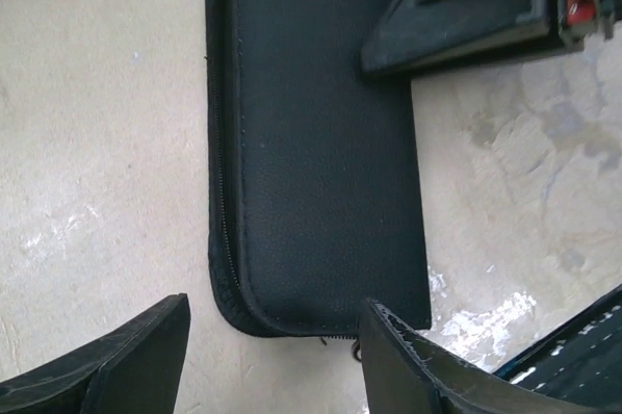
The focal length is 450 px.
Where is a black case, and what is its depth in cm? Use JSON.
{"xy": [317, 220], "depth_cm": 20.1}
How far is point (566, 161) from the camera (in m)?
0.240
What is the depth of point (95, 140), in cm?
23.3
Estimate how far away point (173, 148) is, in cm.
23.3
